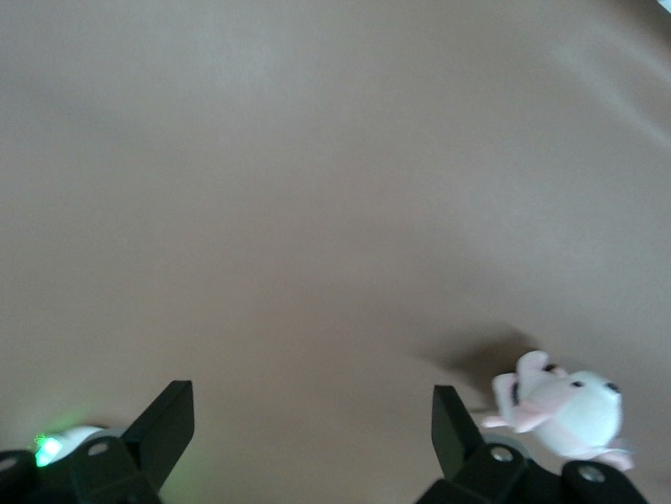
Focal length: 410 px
**Tell me if pixel (83, 121) is farther away than pixel (403, 387).
[A] Yes
[B] No**
B

**What is the distance between the camera and the small pale pink-and-white plush puppy at (561, 411)?
[A] 5060 mm
[B] 573 mm
[C] 2449 mm
[D] 1185 mm**
B

**How far does the camera sit from pixel (6, 345)?
[A] 932 mm
[B] 1379 mm
[C] 426 mm
[D] 630 mm**
D

**I'd like the distance from the camera to pixel (114, 33).
[A] 71 mm
[B] 137 mm
[C] 515 mm
[D] 266 mm**
C

**camera to pixel (608, 58) distance pls
[A] 995 mm
[B] 513 mm**
B

